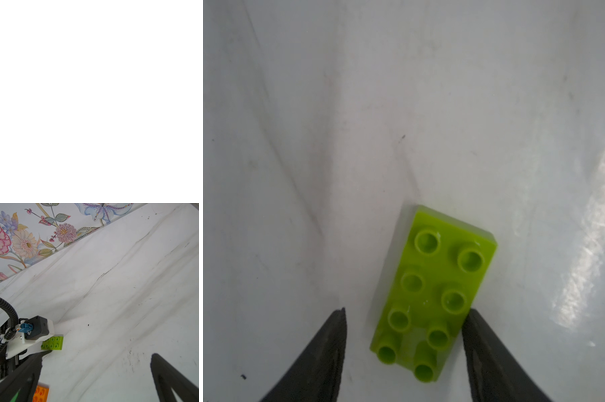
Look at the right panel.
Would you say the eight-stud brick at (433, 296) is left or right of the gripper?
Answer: right
